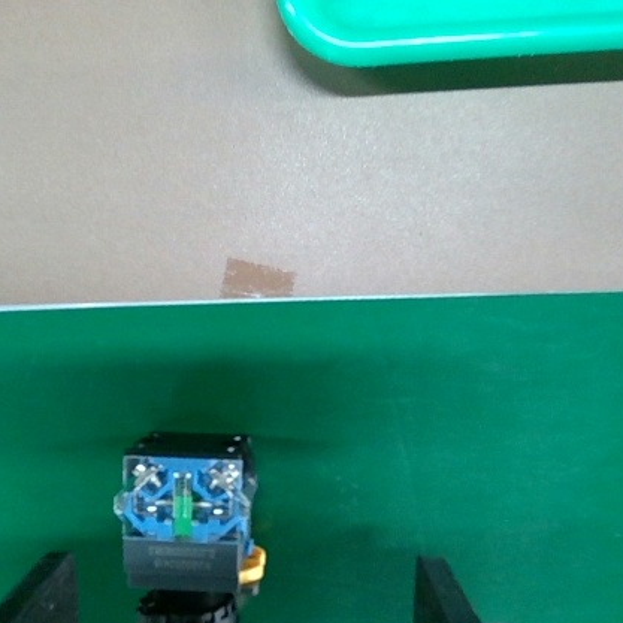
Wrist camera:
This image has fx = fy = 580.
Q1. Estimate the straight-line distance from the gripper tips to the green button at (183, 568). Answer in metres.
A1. 0.023

